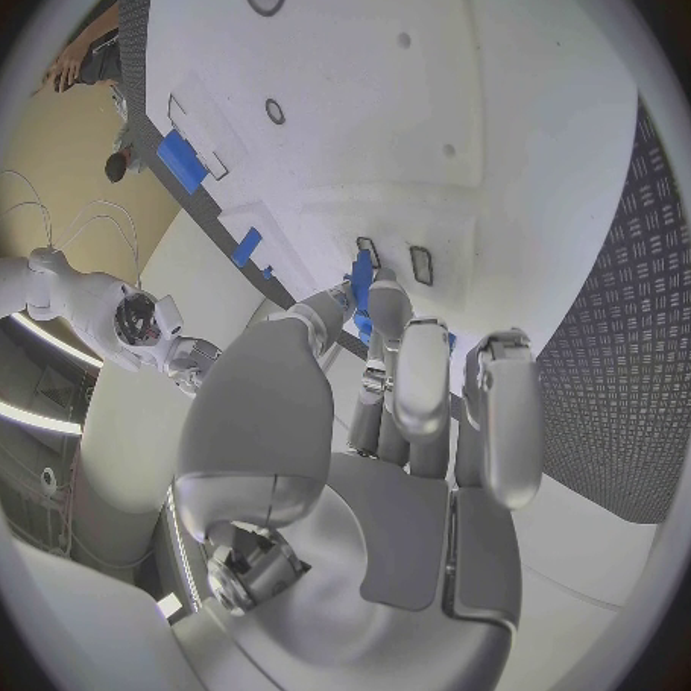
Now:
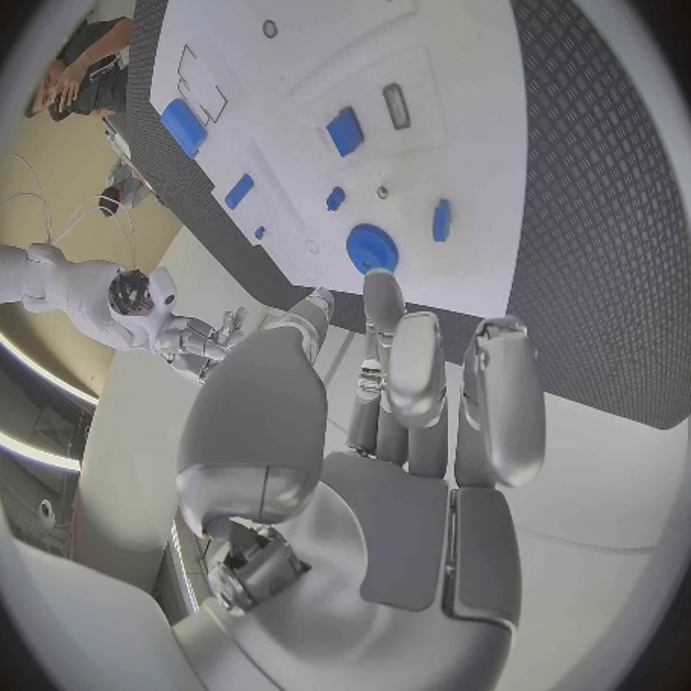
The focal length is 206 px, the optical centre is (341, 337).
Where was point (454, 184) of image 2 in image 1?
[467, 336]
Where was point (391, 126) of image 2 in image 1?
[415, 281]
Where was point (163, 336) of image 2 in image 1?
[172, 365]
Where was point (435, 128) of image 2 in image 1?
[461, 306]
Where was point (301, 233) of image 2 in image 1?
[310, 287]
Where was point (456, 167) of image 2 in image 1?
[473, 329]
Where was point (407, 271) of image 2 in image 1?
[410, 354]
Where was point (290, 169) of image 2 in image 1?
[302, 245]
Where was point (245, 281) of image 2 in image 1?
[251, 280]
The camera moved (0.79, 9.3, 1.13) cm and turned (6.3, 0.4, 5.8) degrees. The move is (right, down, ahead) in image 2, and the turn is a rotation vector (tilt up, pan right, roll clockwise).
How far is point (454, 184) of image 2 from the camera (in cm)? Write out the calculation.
Match in image 1: (467, 336)
Lens distortion: too large to triangulate
Depth ~ 11.9 cm
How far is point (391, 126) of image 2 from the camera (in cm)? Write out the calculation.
Match in image 1: (415, 281)
Lens distortion: too large to triangulate
Depth ~ 10.6 cm
